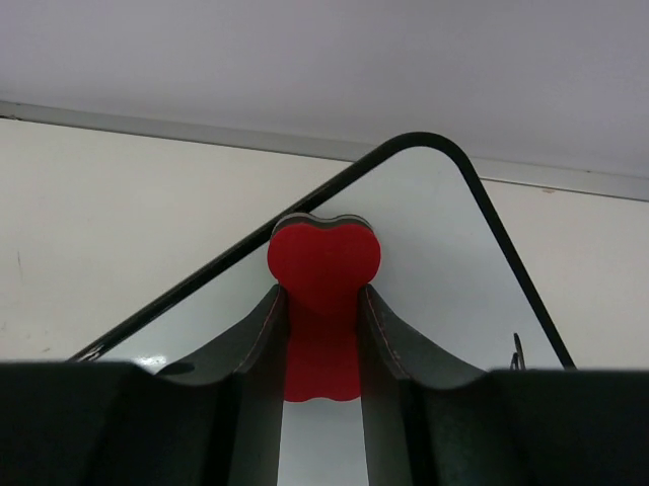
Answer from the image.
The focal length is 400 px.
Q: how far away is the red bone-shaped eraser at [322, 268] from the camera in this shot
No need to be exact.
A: About 14 cm.
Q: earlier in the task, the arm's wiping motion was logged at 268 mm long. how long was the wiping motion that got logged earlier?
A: it was logged at 268 mm long.
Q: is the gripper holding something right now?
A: yes, it has an object between its fingers.
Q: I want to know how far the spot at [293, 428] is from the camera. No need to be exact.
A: About 18 cm.
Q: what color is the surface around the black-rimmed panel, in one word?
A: white
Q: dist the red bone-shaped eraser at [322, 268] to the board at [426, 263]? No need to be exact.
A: About 6 cm.
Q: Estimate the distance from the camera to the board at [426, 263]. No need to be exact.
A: About 17 cm.
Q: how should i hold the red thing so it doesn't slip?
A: gently, by its narrow middle
